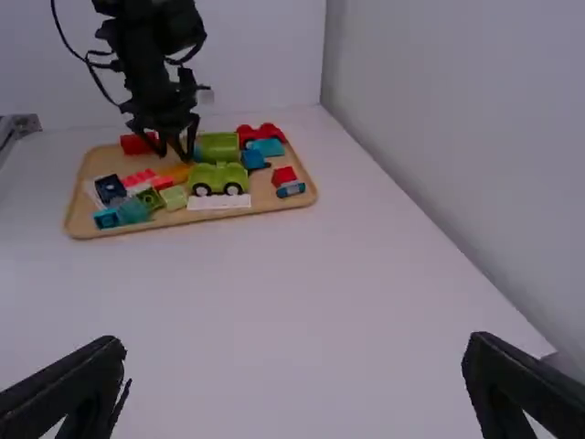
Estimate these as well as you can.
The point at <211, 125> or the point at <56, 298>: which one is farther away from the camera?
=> the point at <211, 125>
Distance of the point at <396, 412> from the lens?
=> about 13.0 in
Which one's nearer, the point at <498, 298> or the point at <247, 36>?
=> the point at <498, 298>
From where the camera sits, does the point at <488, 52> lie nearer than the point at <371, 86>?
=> yep
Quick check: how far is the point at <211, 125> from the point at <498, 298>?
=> about 25.0 in
